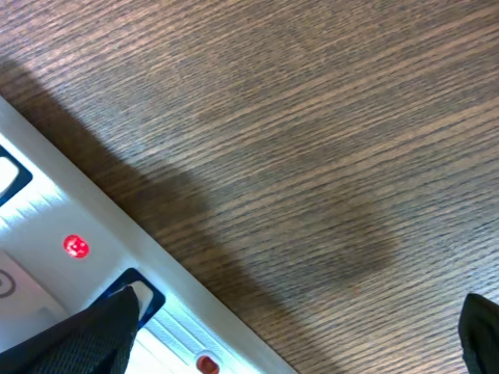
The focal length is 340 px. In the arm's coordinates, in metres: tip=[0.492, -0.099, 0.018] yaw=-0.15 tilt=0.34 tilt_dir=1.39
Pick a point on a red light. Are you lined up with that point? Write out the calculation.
Red light: at (77, 248)
Spot straight below the gripper: (298, 277)
Offset right in the image ≈ -0.066 m
Offset up in the image ≈ 0.015 m
Image right, in the arm's axes = (cos(yaw), sin(yaw)) = (cos(-0.15), sin(-0.15)) = (0.989, -0.149)
Image up, in the arm's axes = (-sin(yaw), cos(yaw)) = (0.149, 0.989)
Move = offset right * image right + offset up * image up = -0.066 * (0.989, -0.149) + 0.015 * (0.149, 0.989) = (-0.063, 0.025) m
Target = tip + move = (0.492, -0.099) + (-0.063, 0.025) = (0.429, -0.074) m
Distance to move = sqrt((-0.063)^2 + 0.025^2) = 0.068 m
Lined up (within 0.02 m)? 0.068 >= 0.02, so no
